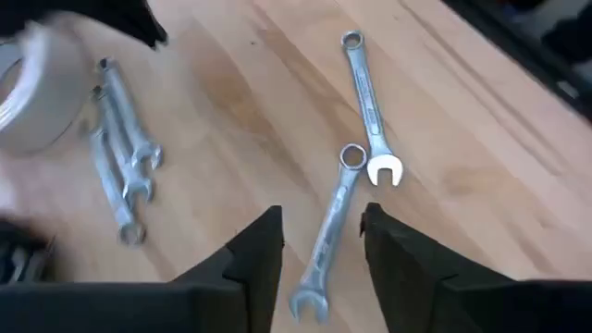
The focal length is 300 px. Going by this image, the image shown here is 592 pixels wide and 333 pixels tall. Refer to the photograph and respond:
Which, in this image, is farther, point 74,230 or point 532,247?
point 74,230

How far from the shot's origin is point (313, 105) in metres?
0.21

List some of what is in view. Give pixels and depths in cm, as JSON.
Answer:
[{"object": "silver wrench", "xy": [326, 230], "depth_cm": 18.9}]

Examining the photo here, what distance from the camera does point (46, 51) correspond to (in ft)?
0.71

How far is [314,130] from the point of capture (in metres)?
0.20

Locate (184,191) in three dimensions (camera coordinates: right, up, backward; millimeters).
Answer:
(-81, -16, -213)

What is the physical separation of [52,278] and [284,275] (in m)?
0.17

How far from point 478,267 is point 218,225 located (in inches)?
6.62

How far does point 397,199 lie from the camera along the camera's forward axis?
18.5 cm

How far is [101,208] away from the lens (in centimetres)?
22.2

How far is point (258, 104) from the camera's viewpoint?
0.22m

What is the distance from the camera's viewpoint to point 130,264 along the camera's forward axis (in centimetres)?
20.9

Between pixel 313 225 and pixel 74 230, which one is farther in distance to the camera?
pixel 74 230

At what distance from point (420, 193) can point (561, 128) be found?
0.09 meters

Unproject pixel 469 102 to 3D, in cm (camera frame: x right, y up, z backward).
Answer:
(10.9, 4.2, -18.9)

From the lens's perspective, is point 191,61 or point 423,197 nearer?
point 423,197

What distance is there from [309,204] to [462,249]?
0.09 metres

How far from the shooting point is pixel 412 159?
0.19 meters
